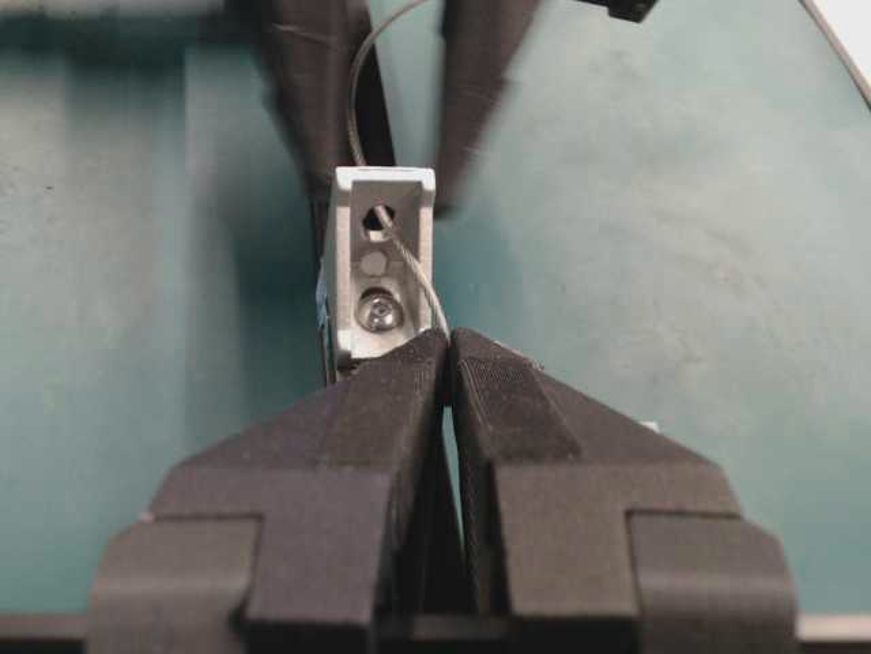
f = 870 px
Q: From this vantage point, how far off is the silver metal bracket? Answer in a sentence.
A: That's 17.1cm.
